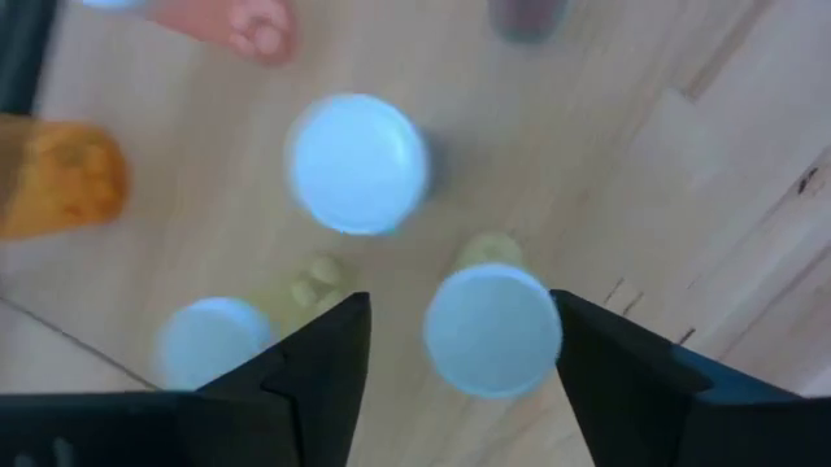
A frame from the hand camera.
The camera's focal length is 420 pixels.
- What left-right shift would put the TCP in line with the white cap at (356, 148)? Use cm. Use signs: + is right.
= -2.2
